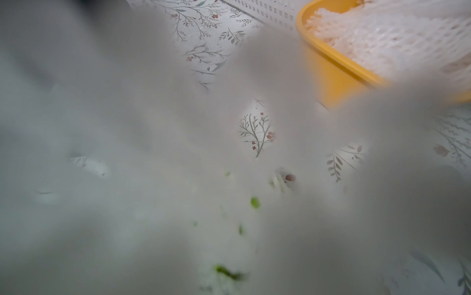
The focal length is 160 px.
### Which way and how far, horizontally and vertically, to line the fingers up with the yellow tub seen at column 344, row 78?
right 3.9 in / up 2.8 in

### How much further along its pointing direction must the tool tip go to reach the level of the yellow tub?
3.8 in

